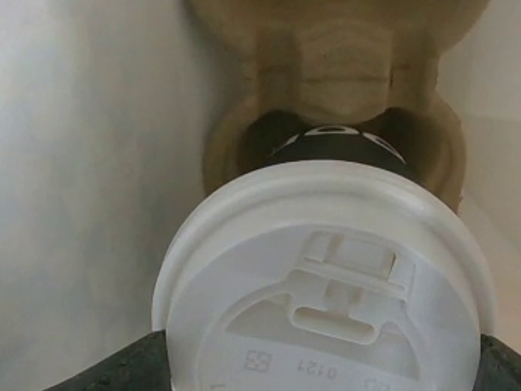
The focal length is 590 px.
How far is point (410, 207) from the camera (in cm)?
13.2
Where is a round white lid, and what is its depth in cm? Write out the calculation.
Location: (324, 366)
Edge pixels: (152, 302), (477, 335)
Size in the image = sqrt((477 - 152)^2 + (335 - 302)^2) = 327 px
Real size: about 7.8 cm
Distance from the camera = focal length * real size / size in the image = 590 * 7.8 / 327 = 14.1 cm
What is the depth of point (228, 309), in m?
0.137
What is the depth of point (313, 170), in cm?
13.1
